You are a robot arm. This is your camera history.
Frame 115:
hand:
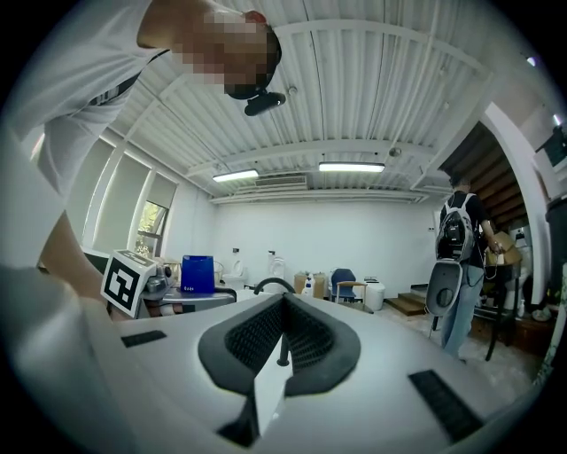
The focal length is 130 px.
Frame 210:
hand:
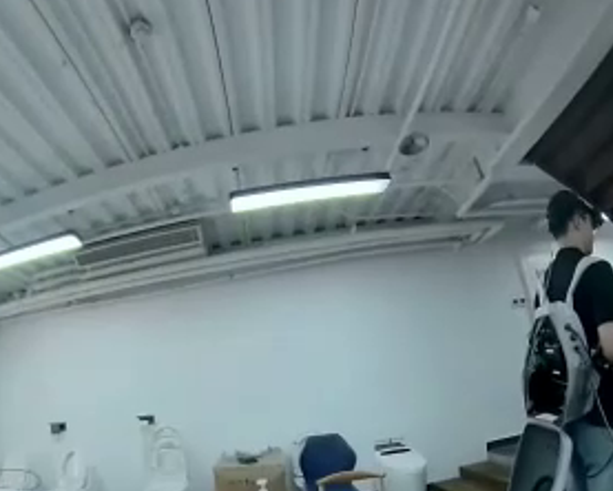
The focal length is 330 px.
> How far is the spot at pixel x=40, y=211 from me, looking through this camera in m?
Around 1.93 m
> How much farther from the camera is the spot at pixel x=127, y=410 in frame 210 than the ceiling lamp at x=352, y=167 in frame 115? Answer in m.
0.76 m
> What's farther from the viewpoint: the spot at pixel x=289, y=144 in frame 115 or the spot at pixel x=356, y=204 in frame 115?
The spot at pixel x=356, y=204 in frame 115
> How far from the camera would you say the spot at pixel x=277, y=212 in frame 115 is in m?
Around 3.63 m
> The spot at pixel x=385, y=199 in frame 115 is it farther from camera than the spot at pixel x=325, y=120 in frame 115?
Yes
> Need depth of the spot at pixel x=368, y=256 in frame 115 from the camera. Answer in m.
Around 2.79 m
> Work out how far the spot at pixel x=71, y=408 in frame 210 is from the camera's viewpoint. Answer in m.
Around 2.66 m
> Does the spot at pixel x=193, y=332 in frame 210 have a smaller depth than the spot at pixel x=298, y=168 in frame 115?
No
